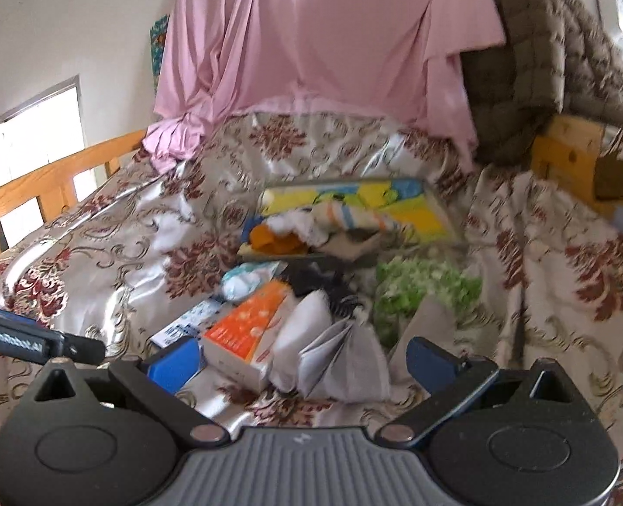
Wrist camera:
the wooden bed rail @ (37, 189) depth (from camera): 0.494 m.
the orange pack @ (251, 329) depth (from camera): 0.326 m.
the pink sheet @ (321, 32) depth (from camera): 0.954 m.
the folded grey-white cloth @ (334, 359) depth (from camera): 0.295 m.
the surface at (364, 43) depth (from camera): 0.960 m.
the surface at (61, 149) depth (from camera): 1.367 m.
